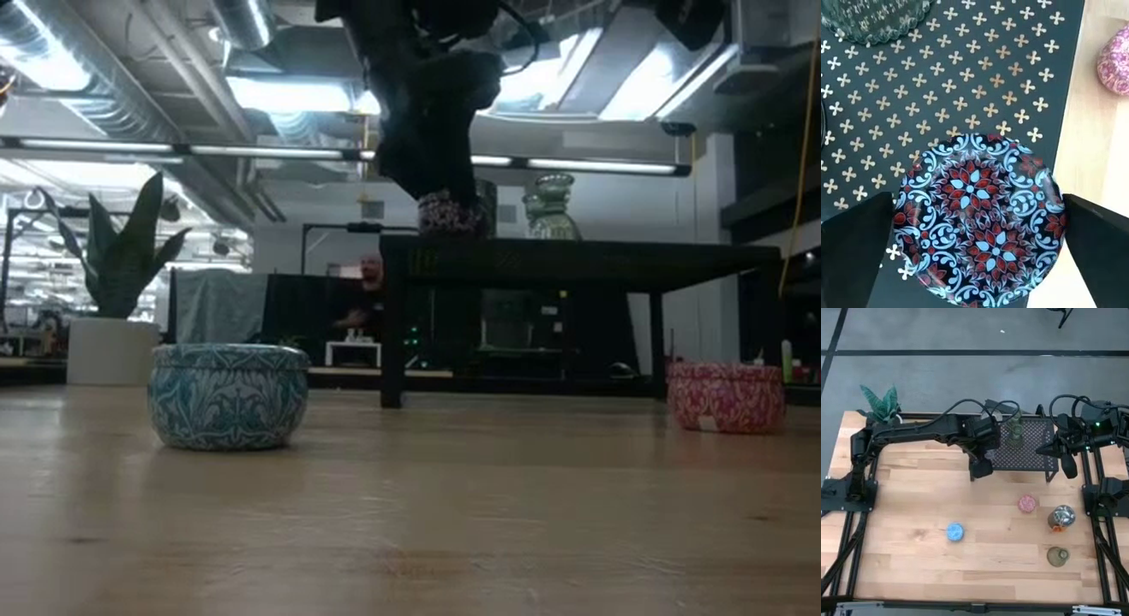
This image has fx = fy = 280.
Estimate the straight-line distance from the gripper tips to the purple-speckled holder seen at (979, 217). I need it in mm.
approximately 14 mm
